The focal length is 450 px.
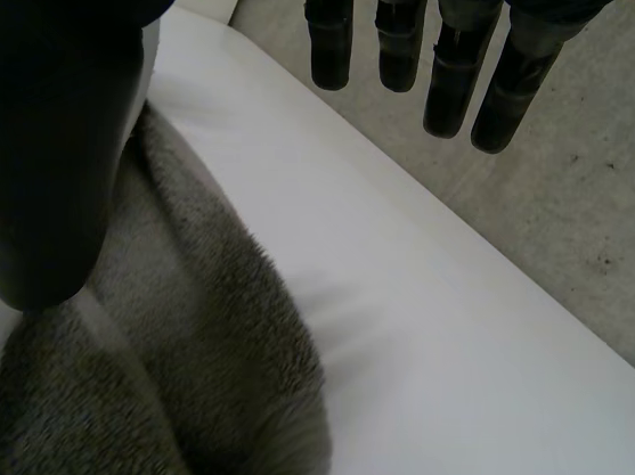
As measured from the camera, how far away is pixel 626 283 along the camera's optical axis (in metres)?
0.546

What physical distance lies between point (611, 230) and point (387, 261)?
0.306 meters

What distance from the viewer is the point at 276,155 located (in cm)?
53.0

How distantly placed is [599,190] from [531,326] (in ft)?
0.655

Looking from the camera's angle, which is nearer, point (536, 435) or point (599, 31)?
point (536, 435)

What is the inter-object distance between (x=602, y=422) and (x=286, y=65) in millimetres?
717

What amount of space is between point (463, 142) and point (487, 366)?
36.2 centimetres

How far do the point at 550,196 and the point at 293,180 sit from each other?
1.120ft

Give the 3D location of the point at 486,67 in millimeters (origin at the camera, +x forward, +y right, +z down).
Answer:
(623, 232, -234)

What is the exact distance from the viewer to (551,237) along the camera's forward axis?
592 mm

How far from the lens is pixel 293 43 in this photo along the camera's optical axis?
817 mm

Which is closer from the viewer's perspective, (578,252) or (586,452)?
(586,452)

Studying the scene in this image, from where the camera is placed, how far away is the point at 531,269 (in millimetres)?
608

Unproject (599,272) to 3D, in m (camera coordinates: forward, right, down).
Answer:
(0.563, 0.353, 0.044)

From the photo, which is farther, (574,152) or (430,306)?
(574,152)

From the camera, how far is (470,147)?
2.116 feet

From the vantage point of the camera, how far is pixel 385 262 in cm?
45.6

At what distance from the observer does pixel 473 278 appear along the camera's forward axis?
20.53 inches

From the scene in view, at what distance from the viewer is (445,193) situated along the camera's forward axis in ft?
2.204

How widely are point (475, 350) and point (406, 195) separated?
0.270m

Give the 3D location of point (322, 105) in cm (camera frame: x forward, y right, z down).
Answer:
(76.0, 0.8, -22.2)
